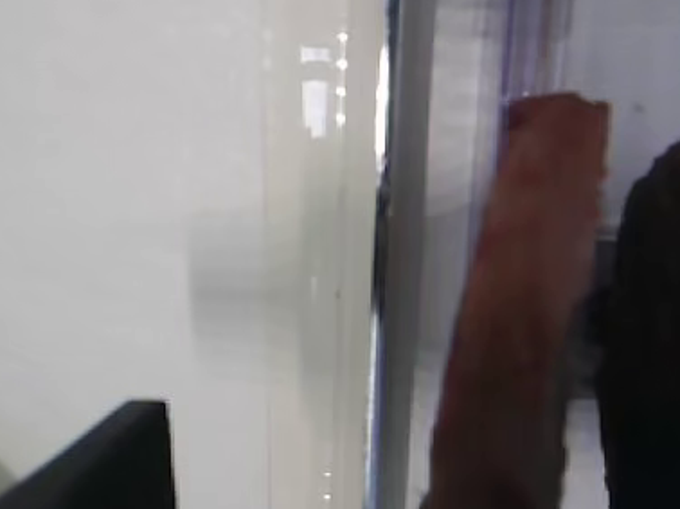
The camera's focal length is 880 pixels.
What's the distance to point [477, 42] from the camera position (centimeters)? approx. 17.7 cm
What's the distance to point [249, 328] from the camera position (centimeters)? approx. 19.4 cm
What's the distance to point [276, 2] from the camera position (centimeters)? approx. 17.8 cm
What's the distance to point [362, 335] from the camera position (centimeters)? approx. 19.3 cm
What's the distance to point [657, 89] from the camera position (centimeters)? approx. 17.6 cm
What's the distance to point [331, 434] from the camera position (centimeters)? approx. 19.9 cm
